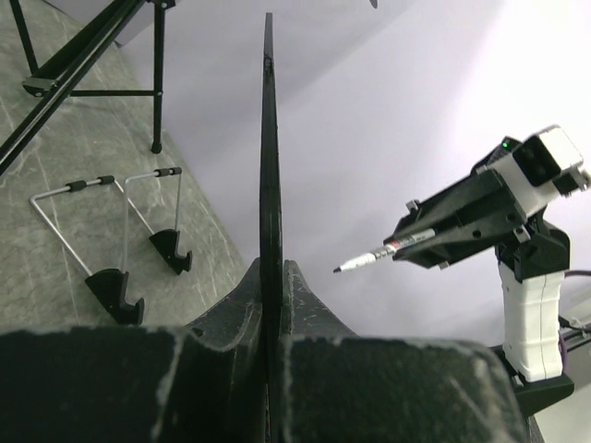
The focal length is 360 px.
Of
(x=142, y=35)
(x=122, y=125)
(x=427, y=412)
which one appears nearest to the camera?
(x=427, y=412)

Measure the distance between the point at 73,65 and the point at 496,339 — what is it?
90.4 cm

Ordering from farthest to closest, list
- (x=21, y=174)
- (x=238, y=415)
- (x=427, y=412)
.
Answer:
(x=21, y=174), (x=238, y=415), (x=427, y=412)

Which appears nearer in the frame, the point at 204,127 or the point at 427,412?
the point at 427,412

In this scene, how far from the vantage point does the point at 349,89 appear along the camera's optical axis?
0.76m

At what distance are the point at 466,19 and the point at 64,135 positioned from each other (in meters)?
0.76

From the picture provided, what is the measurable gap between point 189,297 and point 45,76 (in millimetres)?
340

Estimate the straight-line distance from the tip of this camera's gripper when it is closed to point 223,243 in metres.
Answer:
0.62

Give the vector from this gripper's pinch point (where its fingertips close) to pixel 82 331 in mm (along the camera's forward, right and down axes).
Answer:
(-114, -15, -7)

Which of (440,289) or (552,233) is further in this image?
(440,289)

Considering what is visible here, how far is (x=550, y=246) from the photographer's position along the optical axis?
1.348ft

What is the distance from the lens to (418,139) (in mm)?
762

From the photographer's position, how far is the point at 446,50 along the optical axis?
0.73 metres

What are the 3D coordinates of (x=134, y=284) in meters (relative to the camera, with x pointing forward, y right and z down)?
(0.450, -0.200, 0.076)

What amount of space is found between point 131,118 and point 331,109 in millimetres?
399

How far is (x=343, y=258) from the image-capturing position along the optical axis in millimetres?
817

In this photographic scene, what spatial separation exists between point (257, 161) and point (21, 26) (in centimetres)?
46.1

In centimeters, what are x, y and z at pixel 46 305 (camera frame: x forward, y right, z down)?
(33.1, -22.9, 7.6)

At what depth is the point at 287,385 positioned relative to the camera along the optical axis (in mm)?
32

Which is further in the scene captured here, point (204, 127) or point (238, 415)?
point (204, 127)

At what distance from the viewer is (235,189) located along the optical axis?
0.82 meters

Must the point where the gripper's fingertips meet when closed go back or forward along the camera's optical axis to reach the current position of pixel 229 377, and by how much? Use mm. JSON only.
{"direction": "back", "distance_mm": 99}

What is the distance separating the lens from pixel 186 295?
1.756 feet

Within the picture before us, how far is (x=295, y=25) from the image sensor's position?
75.8 cm

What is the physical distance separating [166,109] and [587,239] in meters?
0.95

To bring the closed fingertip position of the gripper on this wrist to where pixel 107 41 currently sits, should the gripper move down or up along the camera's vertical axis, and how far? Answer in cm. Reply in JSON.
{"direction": "up", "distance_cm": 19.8}

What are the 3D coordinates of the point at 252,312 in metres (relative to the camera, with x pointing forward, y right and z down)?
(0.090, -0.010, 0.022)
